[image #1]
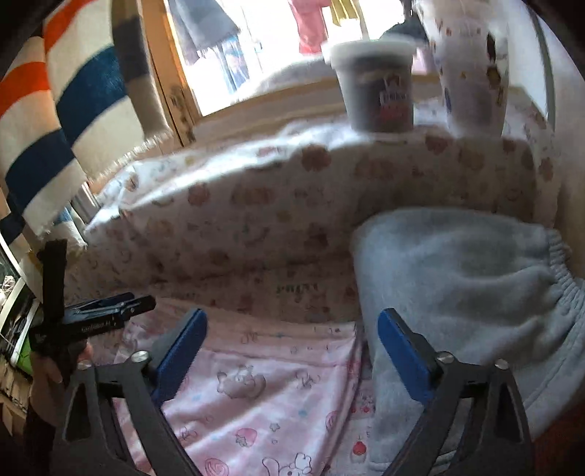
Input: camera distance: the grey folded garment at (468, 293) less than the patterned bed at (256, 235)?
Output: Yes
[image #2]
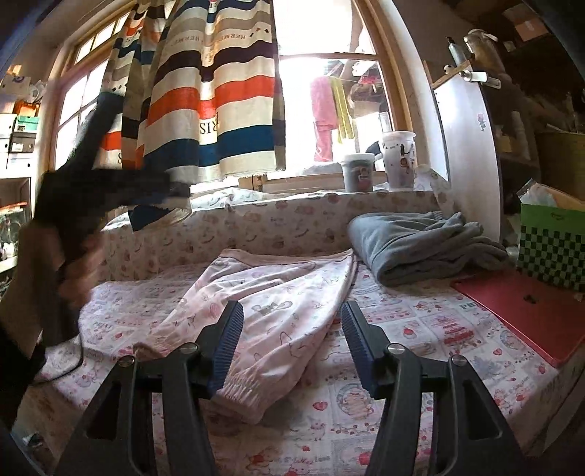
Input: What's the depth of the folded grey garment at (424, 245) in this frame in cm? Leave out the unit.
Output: 30.9
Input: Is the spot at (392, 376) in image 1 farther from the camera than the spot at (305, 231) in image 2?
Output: No
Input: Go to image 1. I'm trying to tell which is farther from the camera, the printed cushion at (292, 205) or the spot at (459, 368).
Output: printed cushion at (292, 205)
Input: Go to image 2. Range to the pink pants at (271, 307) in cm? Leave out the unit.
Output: 27.2
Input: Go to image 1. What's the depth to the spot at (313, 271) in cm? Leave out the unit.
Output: 28.1
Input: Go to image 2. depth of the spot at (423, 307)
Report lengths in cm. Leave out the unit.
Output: 23.9
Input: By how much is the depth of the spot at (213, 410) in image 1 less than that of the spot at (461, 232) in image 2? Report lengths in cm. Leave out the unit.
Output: 15.8
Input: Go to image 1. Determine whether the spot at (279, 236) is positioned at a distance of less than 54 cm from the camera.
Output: Yes
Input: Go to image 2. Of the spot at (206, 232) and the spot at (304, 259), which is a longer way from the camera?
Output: spot at (206, 232)
